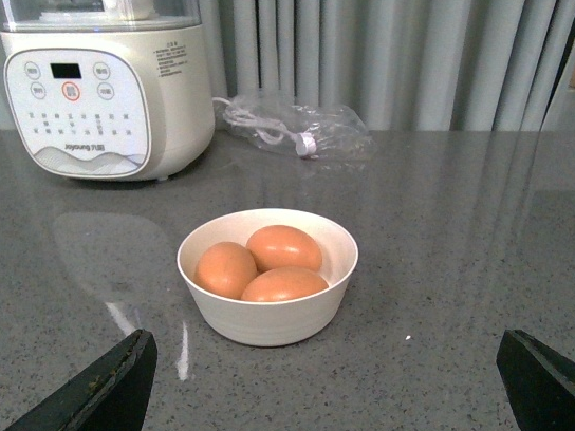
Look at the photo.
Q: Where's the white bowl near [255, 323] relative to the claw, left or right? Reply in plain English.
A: The lateral correction needed for the white bowl near [255, 323] is to the left.
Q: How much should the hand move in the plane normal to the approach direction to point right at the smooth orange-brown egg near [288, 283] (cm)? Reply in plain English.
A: The alignment correction needed for the smooth orange-brown egg near [288, 283] in gripper coordinates is 0.7 cm left and 7.4 cm down.
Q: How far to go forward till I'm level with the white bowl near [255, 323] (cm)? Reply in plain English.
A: Depth-wise, along the approach, the white bowl near [255, 323] lies in front of the fingers by 11.2 cm.
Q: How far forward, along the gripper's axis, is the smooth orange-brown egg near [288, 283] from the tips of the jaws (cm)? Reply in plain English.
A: Along the gripper's pointing direction, the smooth orange-brown egg near [288, 283] lies ahead of the fingertips by 13.0 cm.
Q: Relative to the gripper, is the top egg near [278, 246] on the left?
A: yes
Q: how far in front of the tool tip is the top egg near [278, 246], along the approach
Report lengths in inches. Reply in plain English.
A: In the pointing direction, the distance still to close between the jaws and the top egg near [278, 246] is 7.2 in.
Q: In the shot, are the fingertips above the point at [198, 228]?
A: No.
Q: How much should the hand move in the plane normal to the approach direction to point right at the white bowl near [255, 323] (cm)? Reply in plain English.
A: In the gripper frame, pointing the fingers straight at the white bowl near [255, 323] calls for a shift of 2.6 cm left and 9.0 cm down.
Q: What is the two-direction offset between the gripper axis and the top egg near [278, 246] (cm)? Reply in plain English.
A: To line the gripper up with the top egg near [278, 246] in its own frame, it should move 1.3 cm left and 7.9 cm down.
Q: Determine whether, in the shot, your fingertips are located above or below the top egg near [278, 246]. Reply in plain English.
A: The fingertips appear below the top egg near [278, 246] in the shot.
